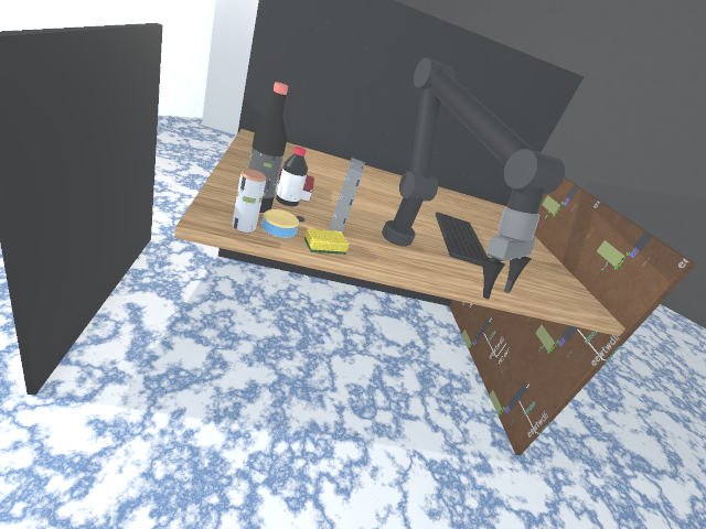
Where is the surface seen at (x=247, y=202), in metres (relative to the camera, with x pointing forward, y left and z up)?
(0.827, 0.225, 0.133)

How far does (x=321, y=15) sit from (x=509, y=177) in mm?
1006

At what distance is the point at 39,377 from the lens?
1.028 metres

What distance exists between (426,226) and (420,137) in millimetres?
341

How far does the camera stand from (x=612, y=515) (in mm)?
1288

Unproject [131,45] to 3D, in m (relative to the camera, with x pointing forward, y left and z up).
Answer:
(1.123, 0.642, 0.635)

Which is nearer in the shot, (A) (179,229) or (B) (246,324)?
(A) (179,229)

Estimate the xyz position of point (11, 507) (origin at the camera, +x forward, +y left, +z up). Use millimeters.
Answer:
(826, 729, -519)

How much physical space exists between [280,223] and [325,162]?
0.662 metres

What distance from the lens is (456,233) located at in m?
1.239

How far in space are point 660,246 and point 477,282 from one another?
503 millimetres

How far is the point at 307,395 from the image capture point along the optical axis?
4.284ft

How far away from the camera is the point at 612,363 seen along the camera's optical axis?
2111 millimetres

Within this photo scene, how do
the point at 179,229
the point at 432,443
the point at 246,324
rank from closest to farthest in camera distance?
the point at 179,229, the point at 432,443, the point at 246,324

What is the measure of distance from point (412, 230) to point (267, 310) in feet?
2.547

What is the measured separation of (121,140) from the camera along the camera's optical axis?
1202mm

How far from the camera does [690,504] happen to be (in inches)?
56.53

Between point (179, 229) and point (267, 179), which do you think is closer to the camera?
point (179, 229)

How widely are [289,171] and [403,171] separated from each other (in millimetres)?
753

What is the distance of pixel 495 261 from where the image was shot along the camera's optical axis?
71.8 cm

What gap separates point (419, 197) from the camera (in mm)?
1011

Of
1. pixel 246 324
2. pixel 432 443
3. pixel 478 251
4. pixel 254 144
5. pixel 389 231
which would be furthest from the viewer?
pixel 246 324
